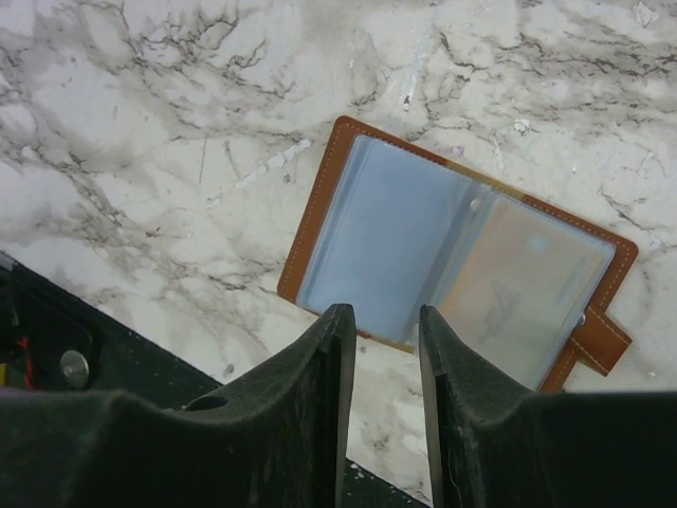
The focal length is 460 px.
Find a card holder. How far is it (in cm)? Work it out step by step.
Location: (419, 235)
Opposite edges: (308, 205), (628, 341)
Apparent span = sqrt((628 - 308)**2 + (341 - 205)**2) = 348 px
Real span ~ 16.9 cm
Depth = focal length * real span / apparent span = 460 * 16.9 / 348 = 22.3 cm
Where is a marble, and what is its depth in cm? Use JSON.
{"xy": [652, 110], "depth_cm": 20.4}
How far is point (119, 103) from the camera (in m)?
0.31
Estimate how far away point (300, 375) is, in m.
0.09
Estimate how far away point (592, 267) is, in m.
0.21
